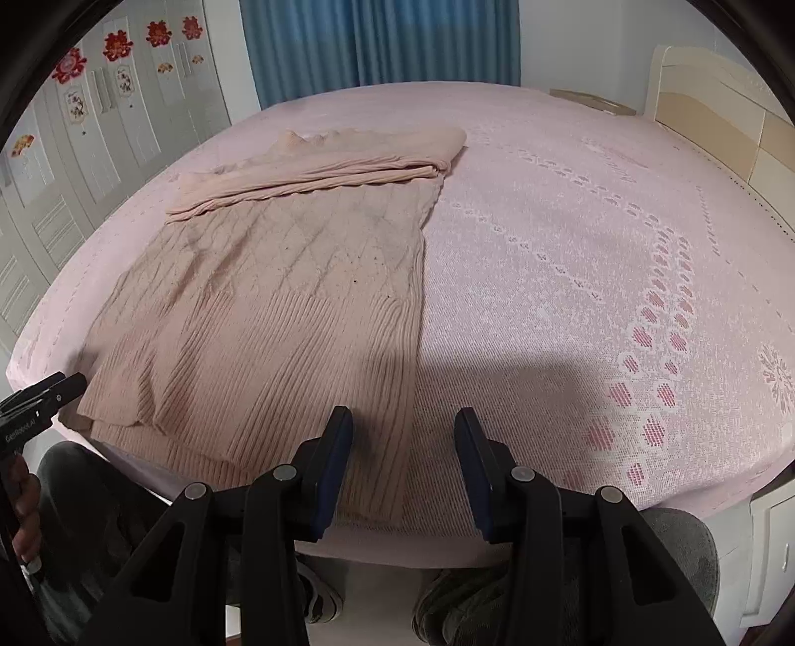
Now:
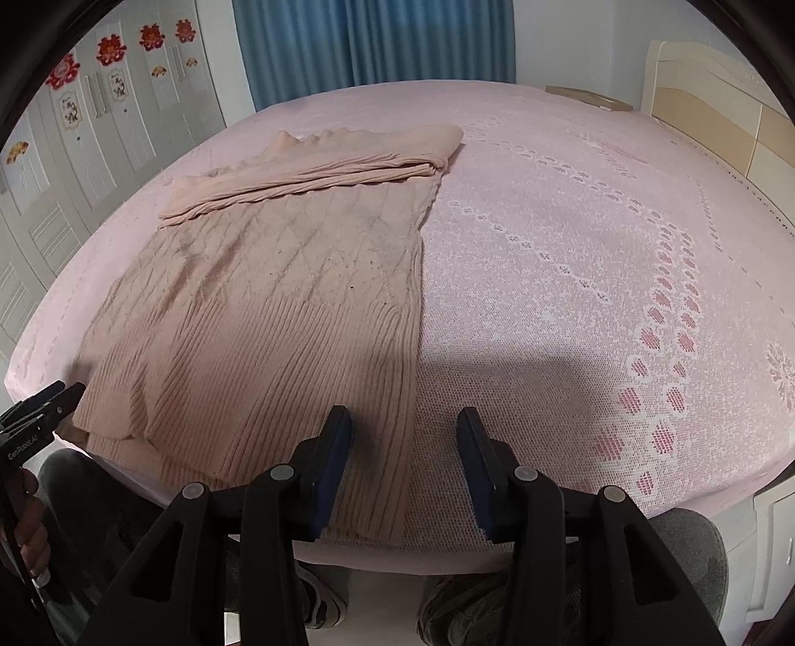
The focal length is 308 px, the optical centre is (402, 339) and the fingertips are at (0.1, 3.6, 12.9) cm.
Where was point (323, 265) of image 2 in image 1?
[329, 261]
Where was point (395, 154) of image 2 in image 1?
[399, 156]
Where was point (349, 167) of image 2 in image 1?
[354, 168]
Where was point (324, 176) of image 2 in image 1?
[330, 175]
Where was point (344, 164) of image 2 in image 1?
[349, 164]
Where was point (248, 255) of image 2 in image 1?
[255, 250]
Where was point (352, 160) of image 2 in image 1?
[357, 160]
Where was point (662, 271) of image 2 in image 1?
[657, 273]
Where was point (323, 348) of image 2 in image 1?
[328, 338]
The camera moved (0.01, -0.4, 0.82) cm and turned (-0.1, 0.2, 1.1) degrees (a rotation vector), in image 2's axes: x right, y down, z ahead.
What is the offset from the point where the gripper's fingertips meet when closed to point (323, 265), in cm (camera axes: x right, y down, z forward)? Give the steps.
In image 1: (329, 261)
Lens distortion: small
Corrected for the turn = (329, 261) rotated by (0.1, -0.2, -1.1) degrees = (326, 262)
Shift in x = 326 - 323 = 3 px, too small to triangulate
Depth ~ 18.7 cm
Right of the camera ~ -5.0 cm
Down from the camera ~ -4.7 cm
Offset = (right, down, depth) - fingertips = (-5.0, -4.7, 18.7) - (0.1, 3.6, 12.9) = (-5.1, -8.3, 5.8) cm
Between the fingers? no
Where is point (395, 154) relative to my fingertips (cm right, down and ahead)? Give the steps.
In image 1: (399, 156)
Lens distortion: too large to triangulate
Depth ~ 26.6 cm
Right of the camera ~ -0.7 cm
Down from the camera ~ -18.4 cm
Offset = (right, down, depth) - fingertips = (-0.7, -18.4, 26.6) - (0.1, 3.6, 12.9) = (-0.8, -22.0, 13.7) cm
Between the fingers? no
